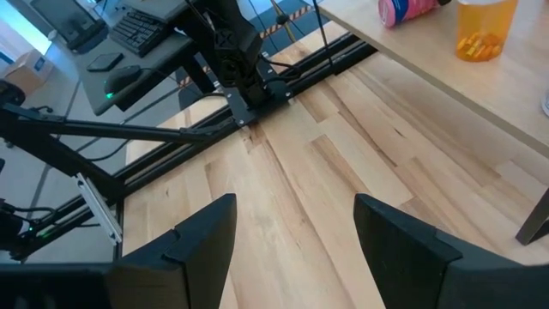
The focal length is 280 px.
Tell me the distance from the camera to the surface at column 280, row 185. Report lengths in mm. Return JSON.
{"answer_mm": 460}
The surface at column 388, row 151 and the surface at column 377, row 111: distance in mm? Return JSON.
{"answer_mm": 87}
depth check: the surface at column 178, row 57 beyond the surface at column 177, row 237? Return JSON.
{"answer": true}
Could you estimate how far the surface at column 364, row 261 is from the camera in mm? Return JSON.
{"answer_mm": 343}
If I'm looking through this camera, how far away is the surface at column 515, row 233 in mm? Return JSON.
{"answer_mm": 300}
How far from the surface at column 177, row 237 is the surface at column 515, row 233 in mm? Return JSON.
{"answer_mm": 373}
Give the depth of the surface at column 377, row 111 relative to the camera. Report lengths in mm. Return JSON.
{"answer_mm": 471}
